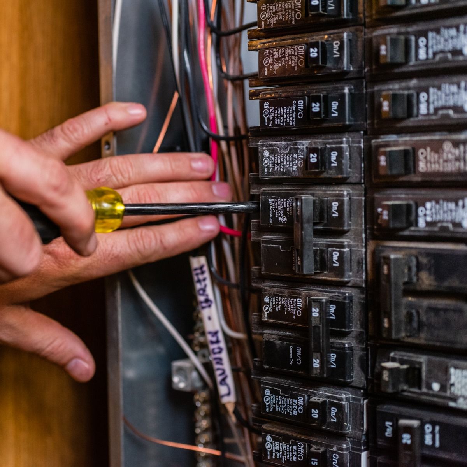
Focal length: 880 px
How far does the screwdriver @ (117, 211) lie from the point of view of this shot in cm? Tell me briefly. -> Around 40.0 cm.
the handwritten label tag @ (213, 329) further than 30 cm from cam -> Yes.
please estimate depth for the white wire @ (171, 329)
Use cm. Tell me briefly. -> 52.2 cm.
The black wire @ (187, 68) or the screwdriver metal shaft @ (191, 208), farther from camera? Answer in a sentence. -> The black wire lies farther out.
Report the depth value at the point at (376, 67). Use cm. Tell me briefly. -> 38.8 cm from the camera.
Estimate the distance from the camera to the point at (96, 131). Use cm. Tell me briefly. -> About 49.8 cm.
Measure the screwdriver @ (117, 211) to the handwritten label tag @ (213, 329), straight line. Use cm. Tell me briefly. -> Looks like 12.5 cm.
